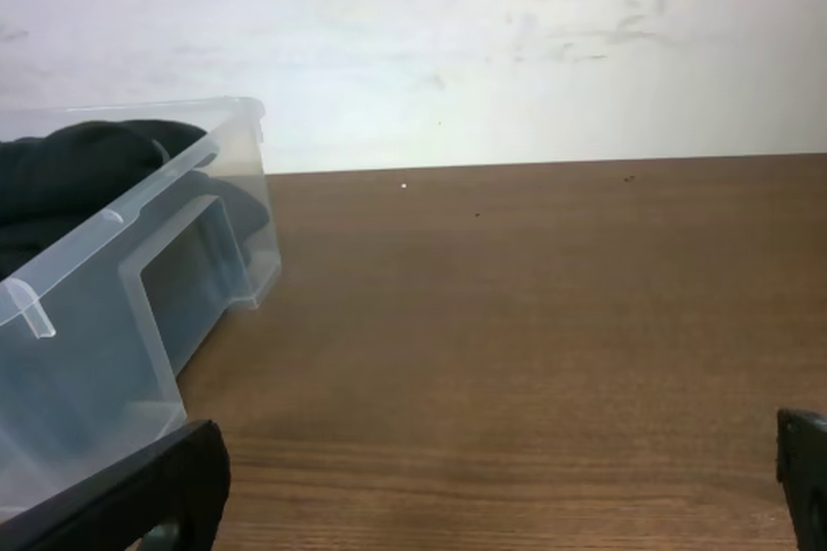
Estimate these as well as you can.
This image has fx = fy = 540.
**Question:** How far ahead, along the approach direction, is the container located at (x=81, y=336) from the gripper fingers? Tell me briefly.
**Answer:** 0.128 m from the fingertips.

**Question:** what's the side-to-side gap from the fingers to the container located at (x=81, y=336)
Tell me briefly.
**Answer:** For the container located at (x=81, y=336): 0.181 m to the left.

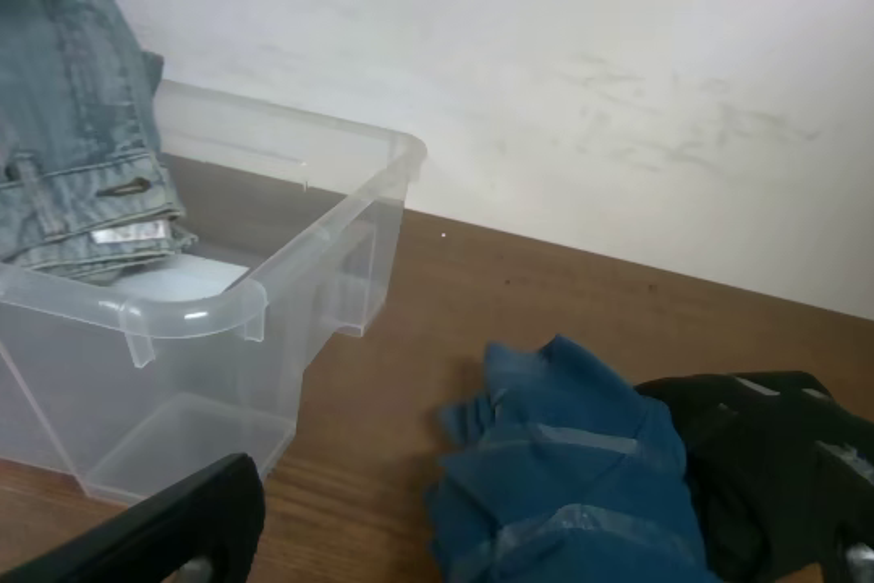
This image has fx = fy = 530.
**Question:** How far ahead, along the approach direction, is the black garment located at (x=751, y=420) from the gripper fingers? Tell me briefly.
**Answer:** 0.182 m from the fingertips.

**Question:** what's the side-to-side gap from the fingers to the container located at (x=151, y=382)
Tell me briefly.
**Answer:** For the container located at (x=151, y=382): 0.138 m to the left.

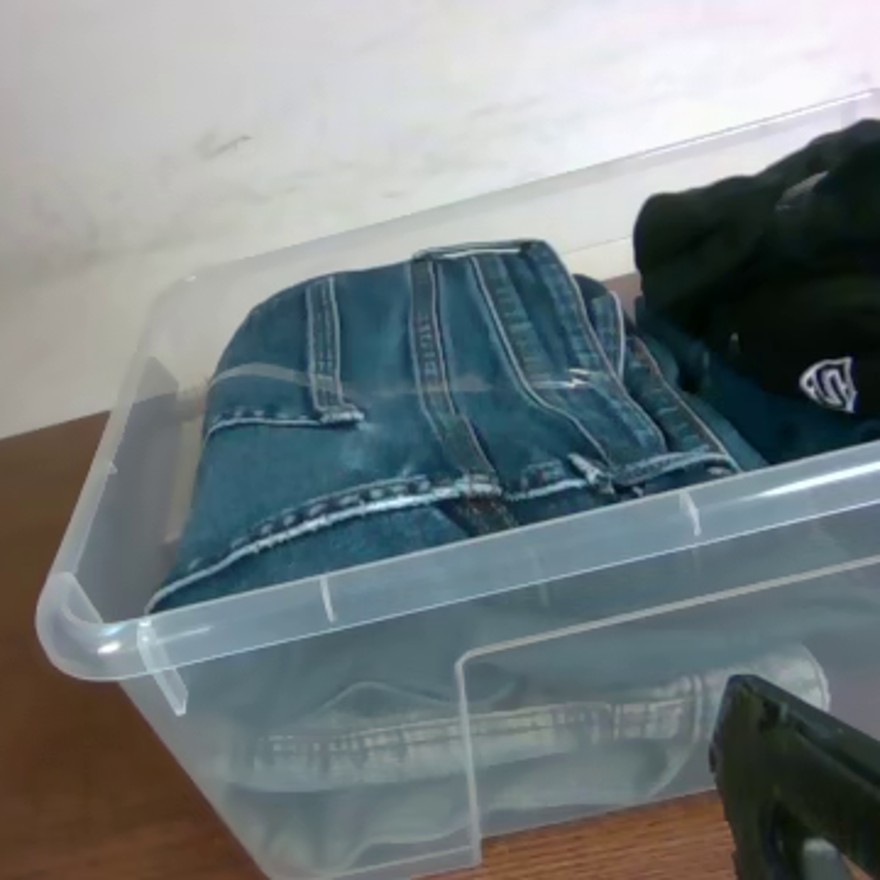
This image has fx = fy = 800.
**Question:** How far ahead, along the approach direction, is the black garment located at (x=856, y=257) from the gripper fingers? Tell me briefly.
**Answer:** 0.191 m from the fingertips.

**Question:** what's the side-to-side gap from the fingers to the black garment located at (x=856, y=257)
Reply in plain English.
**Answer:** For the black garment located at (x=856, y=257): 0.173 m to the right.

